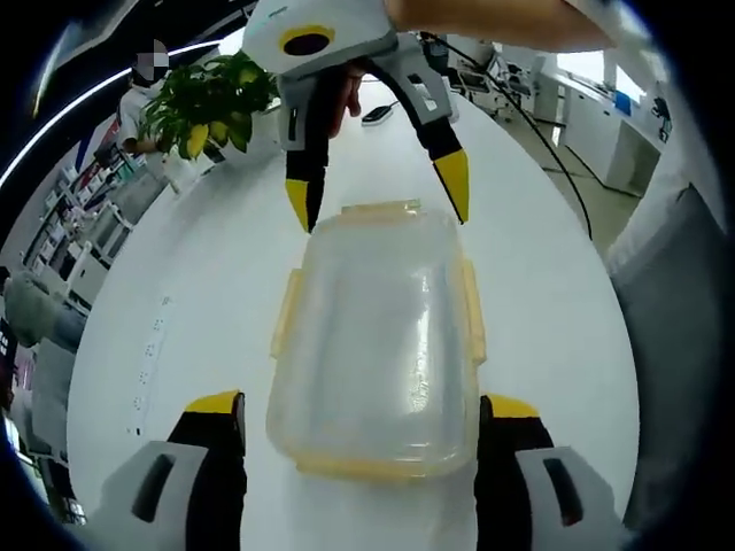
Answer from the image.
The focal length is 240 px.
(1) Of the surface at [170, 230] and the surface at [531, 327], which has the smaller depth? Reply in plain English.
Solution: The surface at [531, 327] is nearer.
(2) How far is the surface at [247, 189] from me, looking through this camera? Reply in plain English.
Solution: 0.411 meters from the camera.
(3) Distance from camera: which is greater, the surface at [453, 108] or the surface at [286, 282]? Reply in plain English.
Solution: Looks like the surface at [286, 282].
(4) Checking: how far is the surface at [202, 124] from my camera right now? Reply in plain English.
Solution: Roughly 0.290 meters.
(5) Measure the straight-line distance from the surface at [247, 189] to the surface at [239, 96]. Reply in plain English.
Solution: Approximately 0.195 meters.
